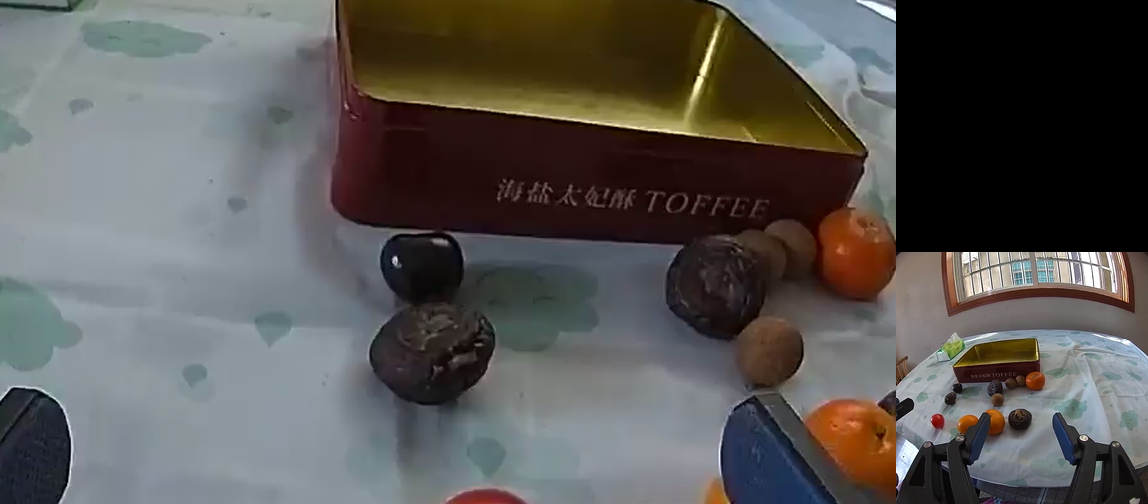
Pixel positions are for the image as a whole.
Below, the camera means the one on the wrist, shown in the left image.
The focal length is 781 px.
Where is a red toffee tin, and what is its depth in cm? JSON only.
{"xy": [594, 187], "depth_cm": 28.9}
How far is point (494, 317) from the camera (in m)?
0.258
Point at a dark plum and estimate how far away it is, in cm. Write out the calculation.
Position in the image: (422, 265)
Edge pixels: (382, 270), (464, 266)
Size in the image = √((464 − 382)² + (270 − 266)²) = 82 px
Real size ≈ 2.8 cm
Distance = focal length × real size ÷ size in the image = 781 × 2.8 ÷ 82 = 26.7 cm
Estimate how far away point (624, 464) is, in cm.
21.2
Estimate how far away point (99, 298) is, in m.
0.235
